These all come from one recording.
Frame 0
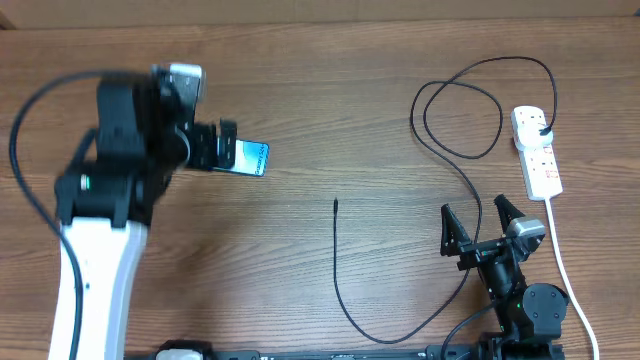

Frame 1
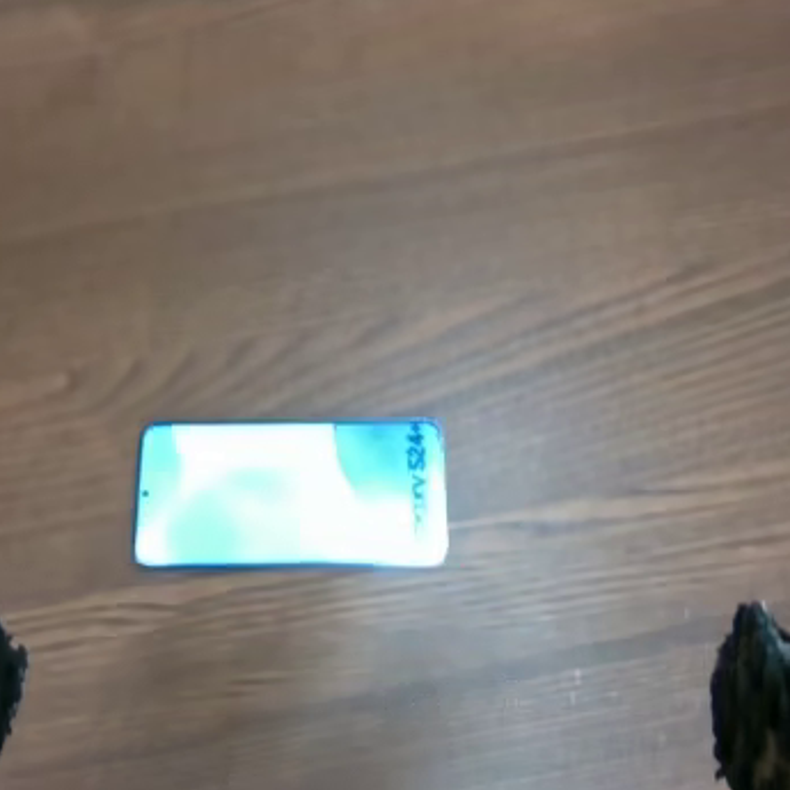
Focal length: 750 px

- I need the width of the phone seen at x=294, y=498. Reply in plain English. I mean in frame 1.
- 7.4 centimeters, roughly.
